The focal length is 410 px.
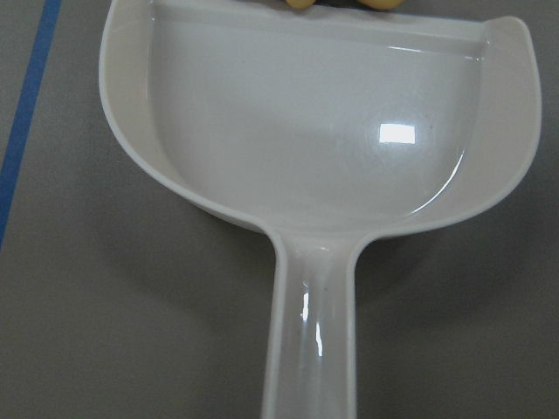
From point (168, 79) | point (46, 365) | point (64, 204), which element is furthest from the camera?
point (168, 79)

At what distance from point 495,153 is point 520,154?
2.0 centimetres

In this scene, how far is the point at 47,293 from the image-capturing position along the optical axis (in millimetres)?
212

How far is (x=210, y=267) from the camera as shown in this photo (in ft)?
0.721

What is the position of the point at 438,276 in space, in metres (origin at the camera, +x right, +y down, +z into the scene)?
(0.088, 0.036, 0.226)

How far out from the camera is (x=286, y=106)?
24.5 centimetres

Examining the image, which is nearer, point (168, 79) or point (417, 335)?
point (417, 335)

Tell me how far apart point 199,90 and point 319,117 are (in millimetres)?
74

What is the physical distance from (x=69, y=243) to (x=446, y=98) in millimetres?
236

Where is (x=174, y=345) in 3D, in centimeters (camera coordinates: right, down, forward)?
(-5.4, 6.9, 20.9)

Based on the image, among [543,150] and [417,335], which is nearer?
[417,335]

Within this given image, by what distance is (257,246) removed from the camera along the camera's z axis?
224 mm

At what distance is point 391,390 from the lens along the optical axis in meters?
0.210

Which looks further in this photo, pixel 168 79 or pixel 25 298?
pixel 168 79

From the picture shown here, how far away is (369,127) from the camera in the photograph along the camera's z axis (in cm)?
24.4

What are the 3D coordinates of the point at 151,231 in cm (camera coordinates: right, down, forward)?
(-7.0, 1.1, 22.3)

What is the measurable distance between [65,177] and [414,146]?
20.2cm

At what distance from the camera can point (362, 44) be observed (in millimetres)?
257

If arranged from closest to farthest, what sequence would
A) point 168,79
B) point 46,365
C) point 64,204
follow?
point 46,365 → point 64,204 → point 168,79

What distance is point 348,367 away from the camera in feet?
0.501

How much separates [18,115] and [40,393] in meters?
0.153

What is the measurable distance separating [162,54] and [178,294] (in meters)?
0.145

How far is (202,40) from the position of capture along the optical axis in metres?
0.252
